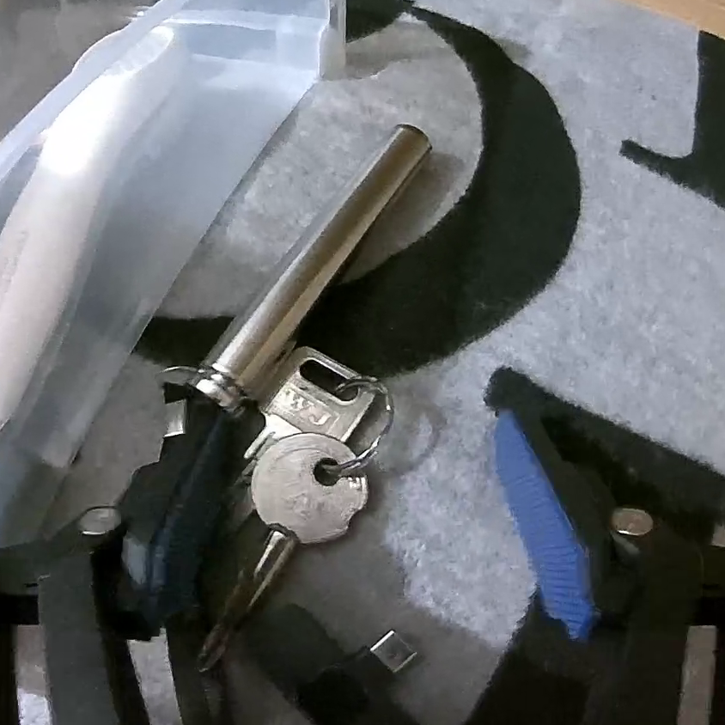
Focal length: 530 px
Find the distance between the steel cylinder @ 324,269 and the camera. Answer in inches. Roughly 5.3 in.
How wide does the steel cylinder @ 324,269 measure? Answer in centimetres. Approximately 1.4 cm.
